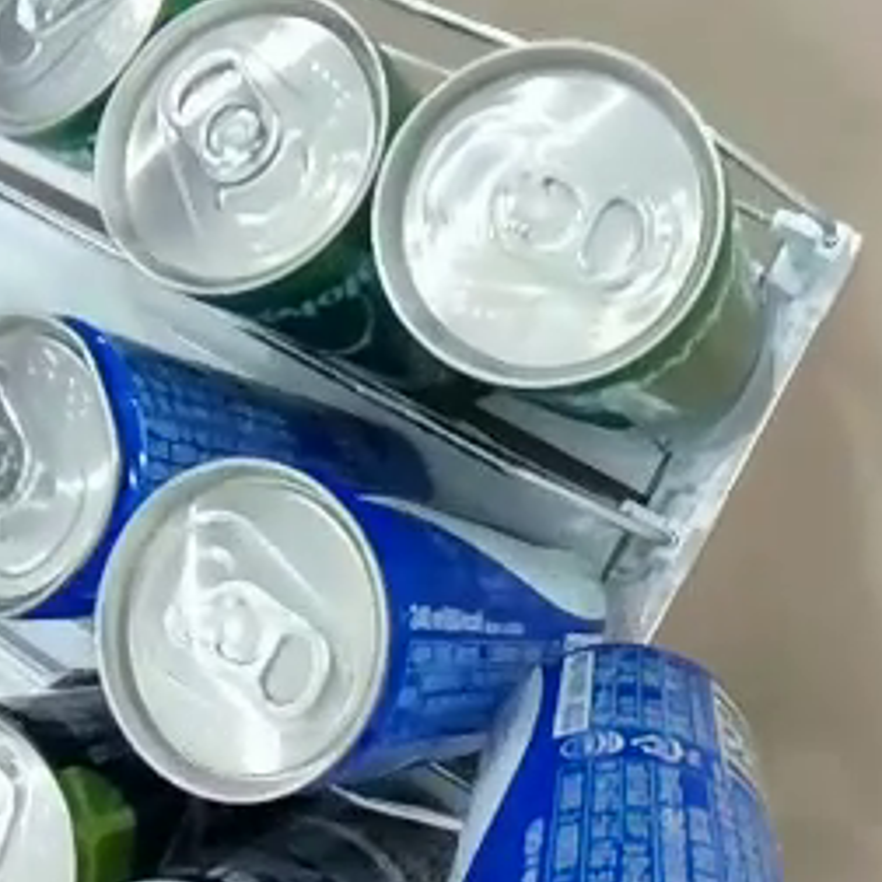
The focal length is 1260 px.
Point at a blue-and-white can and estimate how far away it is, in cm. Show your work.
Position in the image: (302, 628)
Edges: (299, 789), (386, 497)
Size in pixels = √((386 - 299)² + (789 - 497)²) = 305 px
True size ≈ 4.6 cm
Depth = focal length × true size / size in pixels = 1260 × 4.6 / 305 = 19.0 cm
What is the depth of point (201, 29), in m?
0.184
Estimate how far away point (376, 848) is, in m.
0.259
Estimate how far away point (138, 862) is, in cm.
22.7
